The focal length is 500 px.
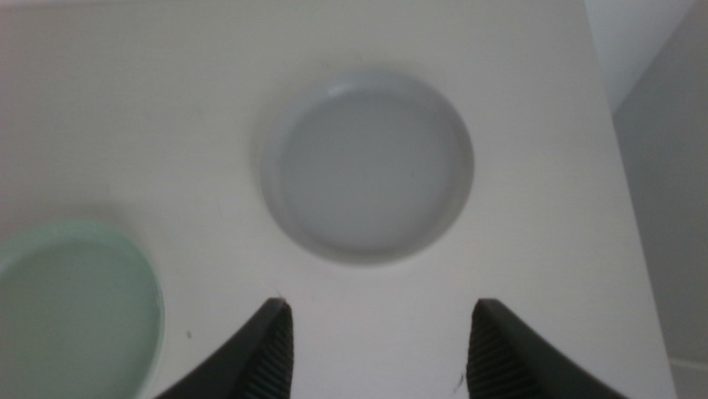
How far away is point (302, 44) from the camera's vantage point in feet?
1.68

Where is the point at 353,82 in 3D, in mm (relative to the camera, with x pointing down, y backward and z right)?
(-114, -477, 7)

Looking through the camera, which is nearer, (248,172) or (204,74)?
(248,172)

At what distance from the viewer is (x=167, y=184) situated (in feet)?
1.51

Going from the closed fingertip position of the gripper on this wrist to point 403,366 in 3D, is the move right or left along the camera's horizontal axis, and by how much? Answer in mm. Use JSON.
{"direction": "right", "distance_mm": 36}

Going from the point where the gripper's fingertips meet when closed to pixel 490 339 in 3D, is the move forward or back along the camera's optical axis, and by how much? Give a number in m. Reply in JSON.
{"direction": "back", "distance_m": 0.017}

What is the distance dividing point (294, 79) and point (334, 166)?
0.353 feet

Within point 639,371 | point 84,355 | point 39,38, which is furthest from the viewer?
point 39,38

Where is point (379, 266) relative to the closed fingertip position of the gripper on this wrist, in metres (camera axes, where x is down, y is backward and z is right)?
(0.020, -0.283, 0.020)

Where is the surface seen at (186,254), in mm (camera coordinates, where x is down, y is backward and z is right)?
(45, -431, -138)

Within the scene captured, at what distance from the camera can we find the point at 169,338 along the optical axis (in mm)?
403

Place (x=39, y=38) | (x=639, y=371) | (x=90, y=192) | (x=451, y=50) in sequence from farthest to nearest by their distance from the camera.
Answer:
(x=39, y=38)
(x=451, y=50)
(x=90, y=192)
(x=639, y=371)

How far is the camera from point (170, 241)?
436 millimetres

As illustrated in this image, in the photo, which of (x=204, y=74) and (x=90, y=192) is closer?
(x=90, y=192)

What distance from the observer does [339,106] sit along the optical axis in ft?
1.56

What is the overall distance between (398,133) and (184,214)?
0.679 ft

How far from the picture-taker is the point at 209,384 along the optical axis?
7.8 cm

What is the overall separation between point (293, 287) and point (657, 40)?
20.56 inches

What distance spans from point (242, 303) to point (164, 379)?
0.267 feet

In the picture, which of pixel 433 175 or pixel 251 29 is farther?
pixel 251 29

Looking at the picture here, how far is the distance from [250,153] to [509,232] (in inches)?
9.49

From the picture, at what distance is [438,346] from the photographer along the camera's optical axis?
0.39 metres

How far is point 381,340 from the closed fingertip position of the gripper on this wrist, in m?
0.28

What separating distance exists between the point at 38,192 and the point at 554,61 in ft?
1.65

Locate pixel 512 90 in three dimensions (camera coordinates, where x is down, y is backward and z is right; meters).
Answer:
(-0.105, -0.473, 0.157)

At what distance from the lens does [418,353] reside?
38.4 centimetres

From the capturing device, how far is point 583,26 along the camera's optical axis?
0.50m
